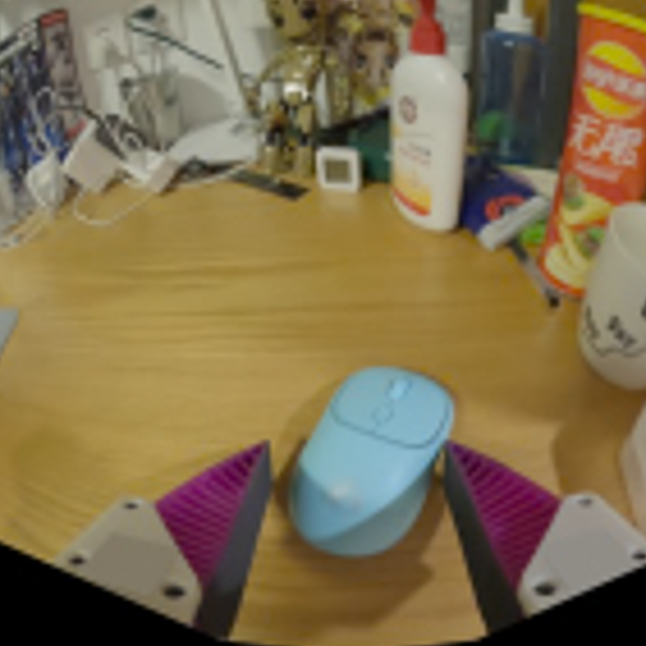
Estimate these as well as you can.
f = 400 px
[request] Compare pixel [263, 290] with pixel [144, 2]: which one is closer to the camera? Answer in JSON.
[reply] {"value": "pixel [263, 290]"}
[request] Distance of pixel [290, 286] relative to pixel [263, 290]? [metres] Roughly is fine. Answer in JSON.
[reply] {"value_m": 0.02}
[request] Does pixel [107, 419] fall at a range of less than 0.14 metres from the camera? Answer in JSON.
[reply] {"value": false}
[request] Estimate how far pixel [144, 2] lies from pixel [107, 419] in the physical scene. [metres] Roughly is fine. Answer in JSON.
[reply] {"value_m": 0.56}
[request] What's the z-distance of pixel [607, 190] from the camera? [metres] Roughly is fine. Answer in JSON.
[reply] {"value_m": 0.20}
[request] How far away from the viewer does pixel [290, 286] sit? [metres] Roughly is fine. Answer in JSON.
[reply] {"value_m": 0.31}
[request] Seen from the camera, which is farther off, pixel [290, 57] or pixel [29, 158]? Answer in JSON.
[reply] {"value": "pixel [29, 158]"}
[request] Compute the norm of the vector from pixel [29, 158] to pixel [290, 57]. [metres] Roughly is fine. Answer in JSON.
[reply] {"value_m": 0.48}
